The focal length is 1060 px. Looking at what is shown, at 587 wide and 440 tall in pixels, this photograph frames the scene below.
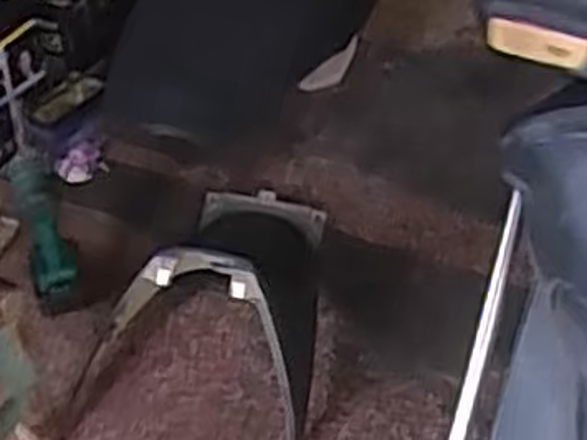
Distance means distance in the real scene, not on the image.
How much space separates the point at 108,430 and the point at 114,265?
31.9 cm

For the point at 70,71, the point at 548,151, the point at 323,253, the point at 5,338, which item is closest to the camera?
the point at 548,151

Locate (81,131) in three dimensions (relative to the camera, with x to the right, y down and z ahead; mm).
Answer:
(-359, -150, 1798)

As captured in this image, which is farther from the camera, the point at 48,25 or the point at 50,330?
the point at 48,25

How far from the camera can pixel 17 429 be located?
1.368 meters

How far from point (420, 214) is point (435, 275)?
0.387ft

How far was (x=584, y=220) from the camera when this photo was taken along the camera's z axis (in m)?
0.538

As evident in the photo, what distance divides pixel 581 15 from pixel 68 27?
1545 mm

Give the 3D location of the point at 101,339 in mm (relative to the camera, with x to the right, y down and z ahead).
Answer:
(-264, 165, 1465)

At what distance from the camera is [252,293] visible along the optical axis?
1.392 metres

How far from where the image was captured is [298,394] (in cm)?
148.4

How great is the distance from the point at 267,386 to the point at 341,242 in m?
0.301

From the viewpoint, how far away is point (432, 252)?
1.659 meters

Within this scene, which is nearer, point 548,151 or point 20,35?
point 548,151

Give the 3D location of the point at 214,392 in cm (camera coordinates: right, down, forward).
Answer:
(-11.0, 23.9, 147.5)

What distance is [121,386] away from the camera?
58.31 inches

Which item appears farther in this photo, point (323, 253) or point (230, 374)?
point (323, 253)

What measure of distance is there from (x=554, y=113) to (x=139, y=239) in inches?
48.14

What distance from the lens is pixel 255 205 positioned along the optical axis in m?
1.672

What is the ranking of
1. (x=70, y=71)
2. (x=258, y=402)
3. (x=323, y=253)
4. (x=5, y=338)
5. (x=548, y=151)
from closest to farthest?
(x=548, y=151) < (x=5, y=338) < (x=258, y=402) < (x=323, y=253) < (x=70, y=71)

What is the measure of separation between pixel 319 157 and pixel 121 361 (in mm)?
508

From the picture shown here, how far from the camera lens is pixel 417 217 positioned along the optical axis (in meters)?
1.699

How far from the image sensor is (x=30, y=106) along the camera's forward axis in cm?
183.5
